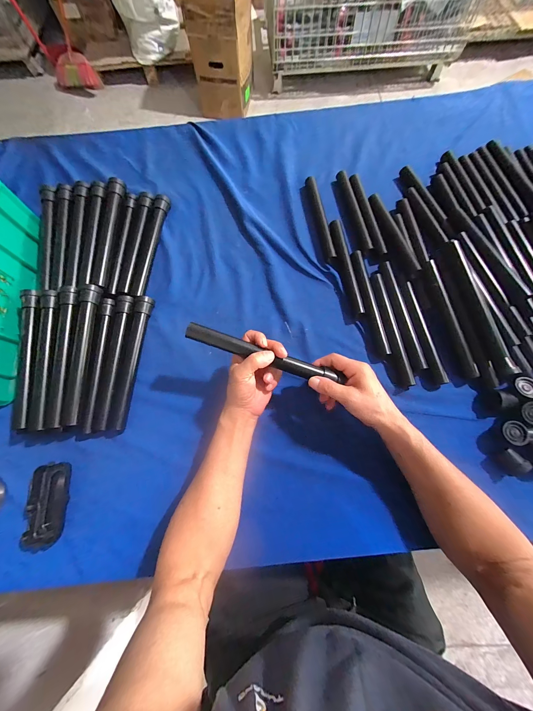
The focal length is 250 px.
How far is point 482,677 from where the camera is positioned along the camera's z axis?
0.809 m

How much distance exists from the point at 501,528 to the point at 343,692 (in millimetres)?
261

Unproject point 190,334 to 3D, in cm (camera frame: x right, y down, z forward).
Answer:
(-10.9, -3.1, 36.2)

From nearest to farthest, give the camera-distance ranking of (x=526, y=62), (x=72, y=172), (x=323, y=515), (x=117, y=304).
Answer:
(x=323, y=515) → (x=117, y=304) → (x=72, y=172) → (x=526, y=62)

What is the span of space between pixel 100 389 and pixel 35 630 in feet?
2.566

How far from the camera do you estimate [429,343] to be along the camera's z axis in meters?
0.441

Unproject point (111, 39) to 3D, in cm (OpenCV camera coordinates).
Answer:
(-97.1, -197.7, 157.2)

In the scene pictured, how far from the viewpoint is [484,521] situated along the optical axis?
0.313 m

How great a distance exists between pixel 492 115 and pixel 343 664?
3.435 feet

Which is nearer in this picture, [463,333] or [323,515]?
[323,515]

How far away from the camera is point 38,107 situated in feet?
5.371

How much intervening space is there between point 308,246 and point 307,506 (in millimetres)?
483

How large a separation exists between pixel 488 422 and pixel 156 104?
234.9cm

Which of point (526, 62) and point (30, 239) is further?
point (526, 62)

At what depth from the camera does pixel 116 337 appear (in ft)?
1.529

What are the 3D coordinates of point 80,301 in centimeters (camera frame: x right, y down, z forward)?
(-33.0, -9.6, 44.6)

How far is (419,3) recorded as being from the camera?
1186 mm

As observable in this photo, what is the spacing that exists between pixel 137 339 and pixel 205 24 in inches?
67.59

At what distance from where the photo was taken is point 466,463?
404 millimetres

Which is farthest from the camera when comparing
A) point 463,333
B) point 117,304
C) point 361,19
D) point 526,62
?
point 526,62

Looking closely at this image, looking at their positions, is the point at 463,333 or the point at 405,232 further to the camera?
the point at 405,232

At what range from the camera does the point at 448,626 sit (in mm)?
862

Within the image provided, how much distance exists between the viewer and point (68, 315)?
446mm
